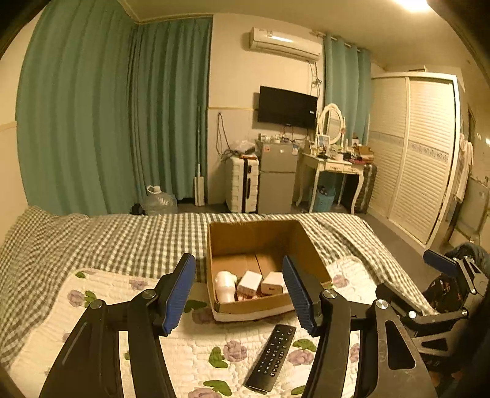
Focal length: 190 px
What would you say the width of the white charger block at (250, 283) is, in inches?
1.5 inches

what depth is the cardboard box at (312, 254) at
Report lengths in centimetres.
36.0 centimetres

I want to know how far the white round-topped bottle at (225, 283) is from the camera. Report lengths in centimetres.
34.0 centimetres

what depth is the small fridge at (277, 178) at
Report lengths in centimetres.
187.1 centimetres

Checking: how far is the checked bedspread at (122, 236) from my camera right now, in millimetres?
454 millimetres

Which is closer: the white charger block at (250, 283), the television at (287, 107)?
The white charger block

